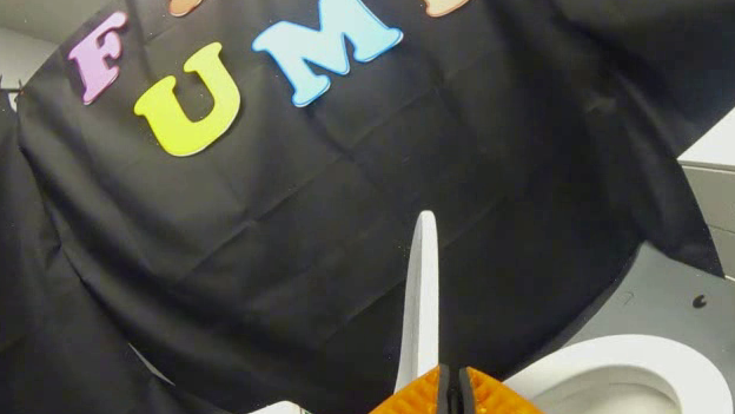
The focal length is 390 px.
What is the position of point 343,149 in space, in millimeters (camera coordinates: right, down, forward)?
(-69, -179, 1044)

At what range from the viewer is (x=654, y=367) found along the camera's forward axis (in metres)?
0.309

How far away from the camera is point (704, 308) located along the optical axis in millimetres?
676

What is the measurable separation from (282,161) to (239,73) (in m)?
0.335

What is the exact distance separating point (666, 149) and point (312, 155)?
1078 millimetres

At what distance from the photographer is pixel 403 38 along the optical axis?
3.483 ft

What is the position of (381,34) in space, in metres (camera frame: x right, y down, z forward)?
(0.017, -0.590, 1.059)

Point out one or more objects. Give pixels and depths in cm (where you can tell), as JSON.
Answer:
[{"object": "toilet lid", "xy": [423, 300]}, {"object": "toilet seat", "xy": [687, 382], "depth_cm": 25.7}]

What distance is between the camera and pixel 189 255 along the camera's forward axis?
1.010 meters

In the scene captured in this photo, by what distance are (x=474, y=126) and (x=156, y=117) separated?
961 millimetres

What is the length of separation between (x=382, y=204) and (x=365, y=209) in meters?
0.047

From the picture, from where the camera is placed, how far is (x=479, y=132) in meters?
1.066

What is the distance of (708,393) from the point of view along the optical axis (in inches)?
8.83

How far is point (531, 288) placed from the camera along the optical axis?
1067 mm

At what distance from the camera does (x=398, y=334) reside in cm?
103.3
